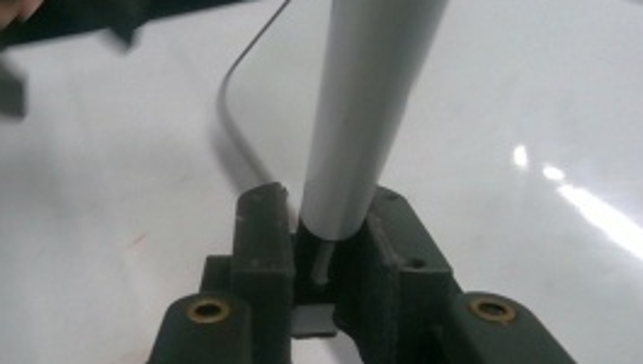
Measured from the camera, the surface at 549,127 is 19.9 cm away.
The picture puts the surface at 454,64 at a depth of 23.7 cm.
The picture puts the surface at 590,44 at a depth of 20.3 cm.
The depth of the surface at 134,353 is 23.3 cm.
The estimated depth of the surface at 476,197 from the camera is 20.5 cm.
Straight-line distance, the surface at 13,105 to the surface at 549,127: 19.0 cm.
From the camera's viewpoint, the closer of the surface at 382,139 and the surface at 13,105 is the surface at 382,139.
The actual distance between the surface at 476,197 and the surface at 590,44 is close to 6.9 cm.
